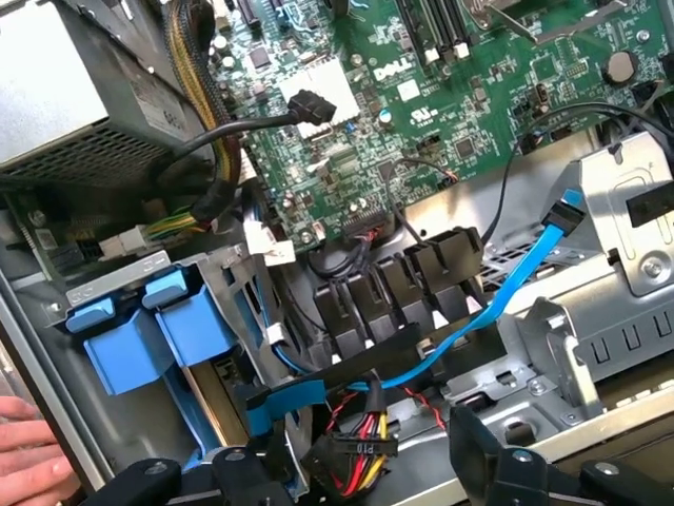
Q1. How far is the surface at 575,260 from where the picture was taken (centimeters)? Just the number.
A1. 23.8

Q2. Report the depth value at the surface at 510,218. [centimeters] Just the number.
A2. 32.4

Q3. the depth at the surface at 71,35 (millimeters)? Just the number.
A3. 147

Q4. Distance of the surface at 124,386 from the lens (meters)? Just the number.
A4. 0.171

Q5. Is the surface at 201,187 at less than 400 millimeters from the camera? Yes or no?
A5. yes

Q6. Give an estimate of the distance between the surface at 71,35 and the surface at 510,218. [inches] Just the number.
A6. 11.6

